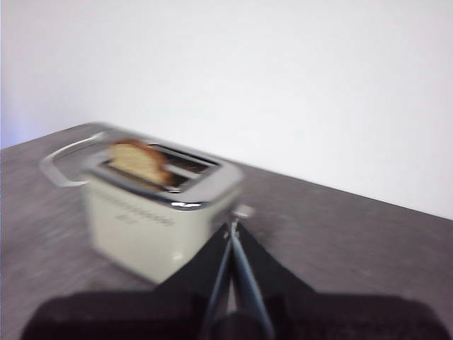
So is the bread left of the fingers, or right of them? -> Left
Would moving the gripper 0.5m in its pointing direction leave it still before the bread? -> No
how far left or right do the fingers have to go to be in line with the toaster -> 0.118m left
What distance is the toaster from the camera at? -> 0.461m
